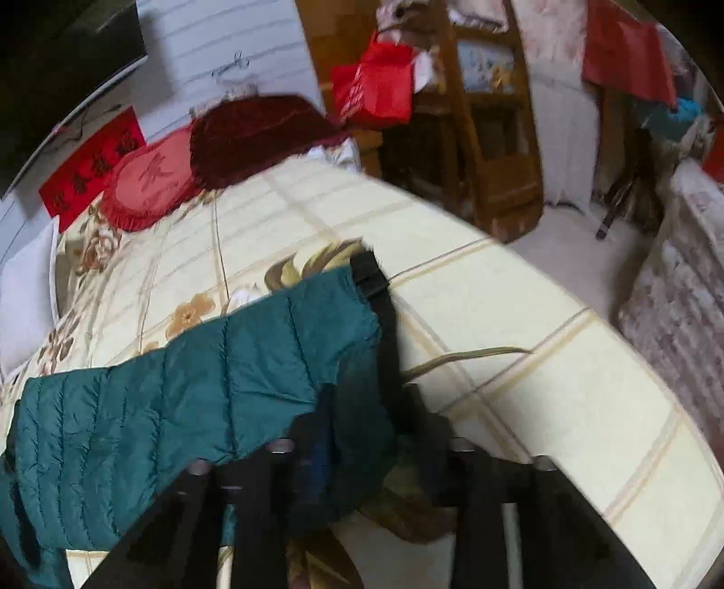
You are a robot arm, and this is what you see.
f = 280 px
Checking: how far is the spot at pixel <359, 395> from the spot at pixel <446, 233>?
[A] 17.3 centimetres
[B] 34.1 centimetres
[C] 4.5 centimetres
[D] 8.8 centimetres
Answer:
A
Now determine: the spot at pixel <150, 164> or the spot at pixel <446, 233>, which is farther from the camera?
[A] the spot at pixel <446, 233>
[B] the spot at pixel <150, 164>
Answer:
B
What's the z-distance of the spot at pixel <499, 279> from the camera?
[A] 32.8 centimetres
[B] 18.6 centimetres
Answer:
B
